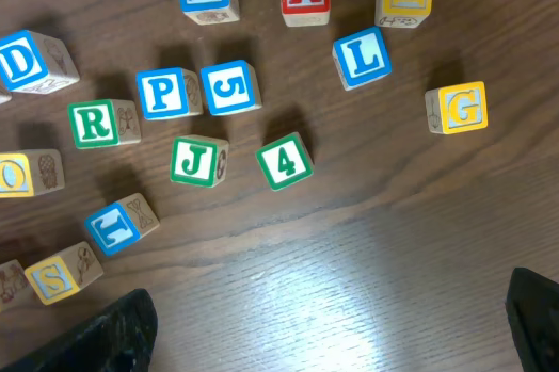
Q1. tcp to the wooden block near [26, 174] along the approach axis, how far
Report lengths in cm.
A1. 13.8

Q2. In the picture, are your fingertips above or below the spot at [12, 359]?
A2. above

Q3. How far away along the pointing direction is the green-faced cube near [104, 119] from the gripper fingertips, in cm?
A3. 14.8

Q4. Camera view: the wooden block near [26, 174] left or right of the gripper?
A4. left

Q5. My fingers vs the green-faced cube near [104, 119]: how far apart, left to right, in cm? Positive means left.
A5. +14.2

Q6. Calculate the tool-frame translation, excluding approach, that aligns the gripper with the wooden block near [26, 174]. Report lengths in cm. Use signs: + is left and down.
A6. +19.9, +2.0

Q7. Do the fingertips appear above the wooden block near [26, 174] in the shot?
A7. no

